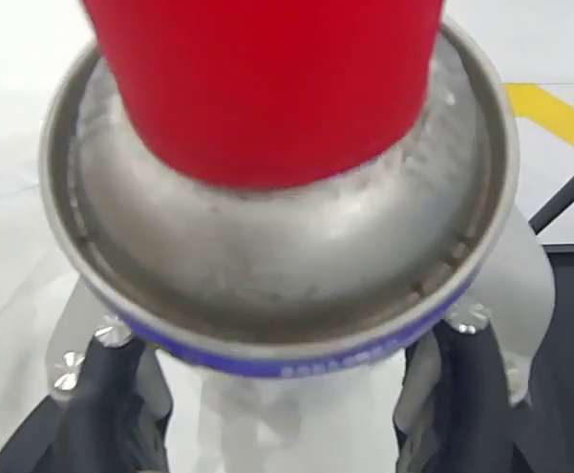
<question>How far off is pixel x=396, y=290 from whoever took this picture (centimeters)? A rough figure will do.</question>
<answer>~7 cm</answer>
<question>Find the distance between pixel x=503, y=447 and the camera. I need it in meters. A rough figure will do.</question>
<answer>~0.07 m</answer>
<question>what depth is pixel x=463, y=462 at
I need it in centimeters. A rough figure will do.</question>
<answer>~7 cm</answer>
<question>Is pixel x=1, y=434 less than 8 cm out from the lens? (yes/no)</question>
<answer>no</answer>
